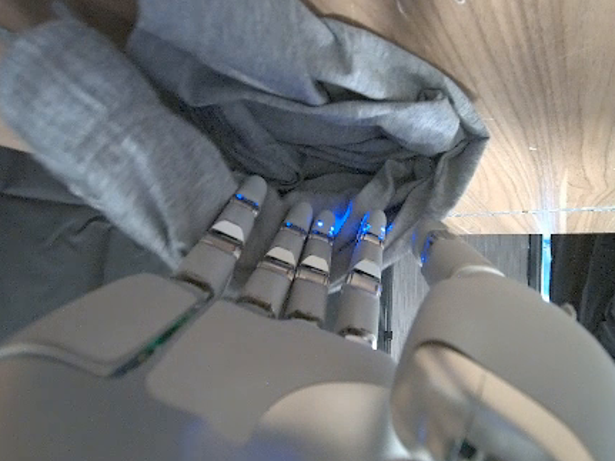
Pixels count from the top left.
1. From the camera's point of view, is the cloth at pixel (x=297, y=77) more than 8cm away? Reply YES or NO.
YES
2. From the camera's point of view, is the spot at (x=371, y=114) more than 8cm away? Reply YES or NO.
YES
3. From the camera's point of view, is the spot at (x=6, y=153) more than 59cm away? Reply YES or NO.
NO
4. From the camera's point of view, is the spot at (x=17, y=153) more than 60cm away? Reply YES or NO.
NO
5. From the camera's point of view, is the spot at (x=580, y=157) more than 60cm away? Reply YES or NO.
NO
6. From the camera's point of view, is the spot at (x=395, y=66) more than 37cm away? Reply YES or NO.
NO
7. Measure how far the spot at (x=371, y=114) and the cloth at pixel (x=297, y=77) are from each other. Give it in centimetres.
4.1cm
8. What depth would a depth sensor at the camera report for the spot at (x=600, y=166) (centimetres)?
28.1cm
